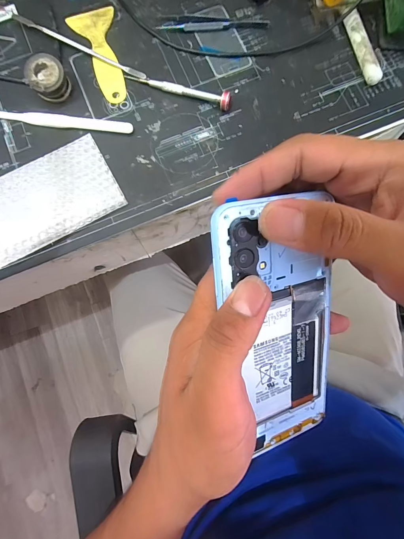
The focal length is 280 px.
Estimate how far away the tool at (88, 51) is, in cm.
31.9
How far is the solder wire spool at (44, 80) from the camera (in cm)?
30.1
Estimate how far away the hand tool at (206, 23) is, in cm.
32.5
